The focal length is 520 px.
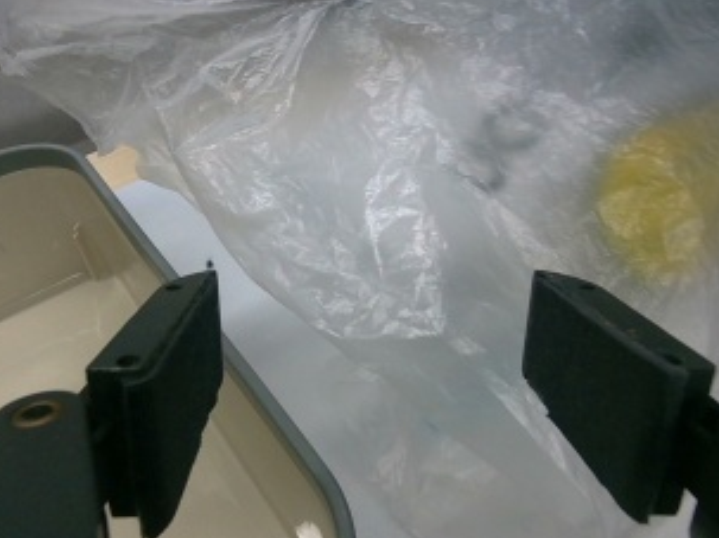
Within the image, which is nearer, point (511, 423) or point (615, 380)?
point (615, 380)

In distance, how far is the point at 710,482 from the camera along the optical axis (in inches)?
2.63

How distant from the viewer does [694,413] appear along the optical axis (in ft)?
0.23

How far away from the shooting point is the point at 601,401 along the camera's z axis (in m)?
0.08

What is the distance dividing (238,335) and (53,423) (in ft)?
0.72

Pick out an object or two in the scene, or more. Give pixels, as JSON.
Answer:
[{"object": "bag", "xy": [366, 164]}]

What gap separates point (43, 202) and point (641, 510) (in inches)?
11.45

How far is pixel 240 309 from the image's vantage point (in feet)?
0.95

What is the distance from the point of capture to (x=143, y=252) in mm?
200

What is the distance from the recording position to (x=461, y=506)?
216mm

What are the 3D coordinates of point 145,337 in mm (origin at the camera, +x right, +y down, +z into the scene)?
(-31, 10, 74)

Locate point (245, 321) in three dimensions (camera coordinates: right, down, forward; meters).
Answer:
(-0.064, 0.029, 0.284)

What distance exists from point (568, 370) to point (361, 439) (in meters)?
0.16

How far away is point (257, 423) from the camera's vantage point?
0.17 m

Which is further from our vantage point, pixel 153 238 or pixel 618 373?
pixel 153 238

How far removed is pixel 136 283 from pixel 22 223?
0.241 feet

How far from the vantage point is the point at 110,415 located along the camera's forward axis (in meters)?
0.07

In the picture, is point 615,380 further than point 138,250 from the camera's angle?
No
